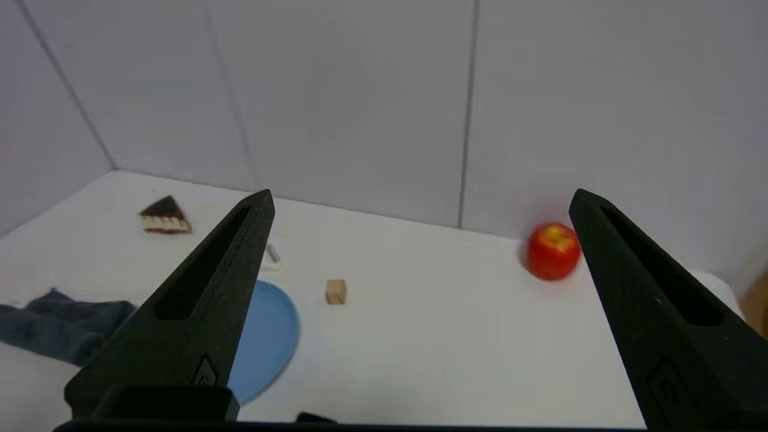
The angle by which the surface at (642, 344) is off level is 88 degrees.
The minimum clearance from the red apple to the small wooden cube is 27.0 cm.
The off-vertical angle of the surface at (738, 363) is 82 degrees.
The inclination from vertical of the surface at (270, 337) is 82 degrees.
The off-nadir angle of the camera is 52 degrees.
